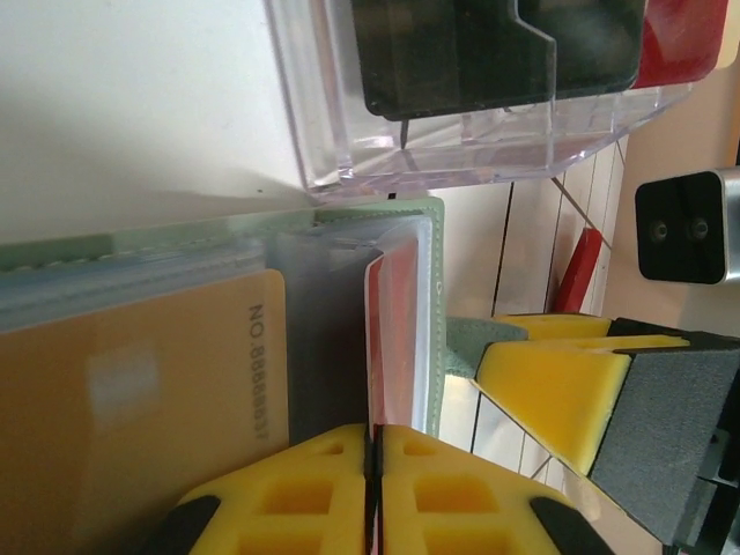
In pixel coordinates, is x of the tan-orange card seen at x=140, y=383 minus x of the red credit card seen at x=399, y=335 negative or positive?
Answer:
negative
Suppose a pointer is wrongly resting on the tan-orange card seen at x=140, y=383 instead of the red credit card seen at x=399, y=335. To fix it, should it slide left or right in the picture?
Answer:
right
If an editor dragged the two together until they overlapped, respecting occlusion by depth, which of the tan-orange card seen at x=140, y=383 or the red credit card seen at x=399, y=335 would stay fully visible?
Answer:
the tan-orange card
